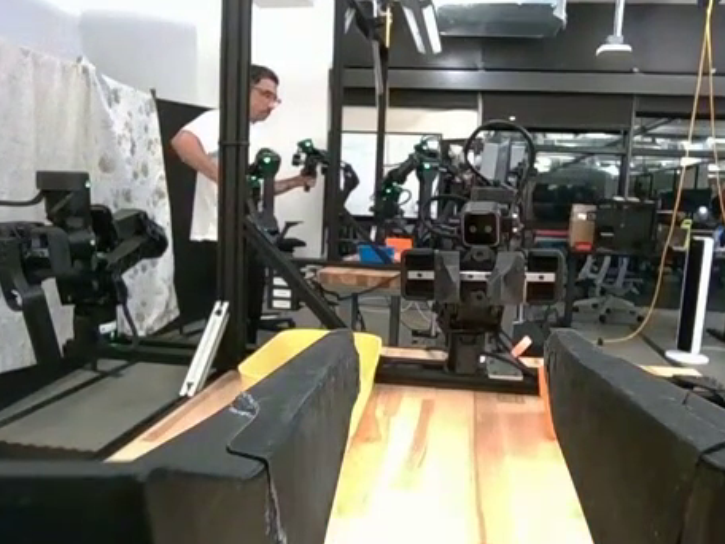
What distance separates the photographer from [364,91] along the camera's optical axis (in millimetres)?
4066

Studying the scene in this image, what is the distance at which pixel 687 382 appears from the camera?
2.375 ft

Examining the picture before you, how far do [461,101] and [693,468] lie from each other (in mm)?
4708

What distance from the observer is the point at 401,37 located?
173.22 inches

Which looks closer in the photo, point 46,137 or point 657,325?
point 46,137

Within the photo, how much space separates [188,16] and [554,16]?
264.7 centimetres

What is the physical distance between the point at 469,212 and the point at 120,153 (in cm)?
323.2

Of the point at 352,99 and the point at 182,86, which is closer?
the point at 182,86

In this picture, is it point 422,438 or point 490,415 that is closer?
point 422,438

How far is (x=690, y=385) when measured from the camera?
0.71 metres

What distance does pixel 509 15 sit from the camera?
148.34 inches

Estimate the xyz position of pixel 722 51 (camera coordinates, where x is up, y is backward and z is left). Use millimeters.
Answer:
(1866, -4062, -3047)

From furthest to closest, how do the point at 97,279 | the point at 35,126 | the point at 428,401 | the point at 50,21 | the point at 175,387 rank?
the point at 50,21 > the point at 35,126 > the point at 97,279 > the point at 175,387 > the point at 428,401

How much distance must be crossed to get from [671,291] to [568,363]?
16.445 ft

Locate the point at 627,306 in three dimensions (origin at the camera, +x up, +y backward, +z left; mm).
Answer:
(-303, -4379, -2348)

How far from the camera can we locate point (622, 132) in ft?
13.94

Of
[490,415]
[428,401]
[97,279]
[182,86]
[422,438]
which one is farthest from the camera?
[182,86]

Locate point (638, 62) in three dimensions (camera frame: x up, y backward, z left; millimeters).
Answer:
(1775, -4151, -2340)

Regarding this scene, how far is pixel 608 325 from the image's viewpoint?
4274 millimetres

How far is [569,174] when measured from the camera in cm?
436.3

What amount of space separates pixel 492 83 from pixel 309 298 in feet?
13.52

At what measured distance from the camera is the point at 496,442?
58.6cm

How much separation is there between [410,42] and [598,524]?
477.4cm
